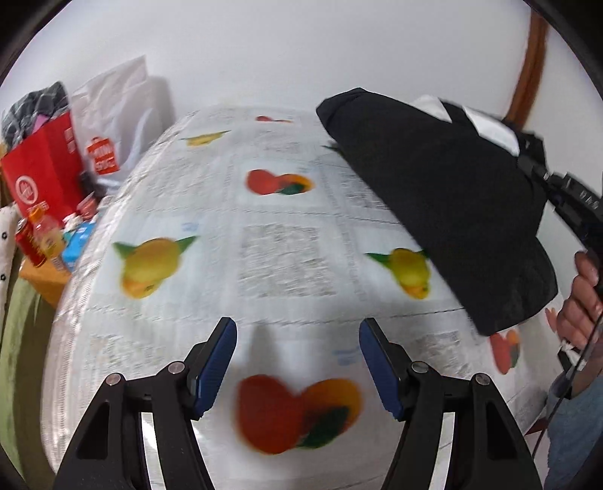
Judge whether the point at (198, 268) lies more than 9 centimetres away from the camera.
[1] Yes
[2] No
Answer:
[1] Yes
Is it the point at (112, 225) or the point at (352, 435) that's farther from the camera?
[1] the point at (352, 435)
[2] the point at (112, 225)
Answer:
[2] the point at (112, 225)
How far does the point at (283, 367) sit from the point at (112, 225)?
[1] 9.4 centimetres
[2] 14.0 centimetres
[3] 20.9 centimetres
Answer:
[3] 20.9 centimetres
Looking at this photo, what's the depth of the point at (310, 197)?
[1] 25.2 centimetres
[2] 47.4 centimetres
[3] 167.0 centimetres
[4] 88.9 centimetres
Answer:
[1] 25.2 centimetres
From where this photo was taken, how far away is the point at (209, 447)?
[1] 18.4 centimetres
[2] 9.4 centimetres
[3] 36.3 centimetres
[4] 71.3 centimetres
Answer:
[2] 9.4 centimetres
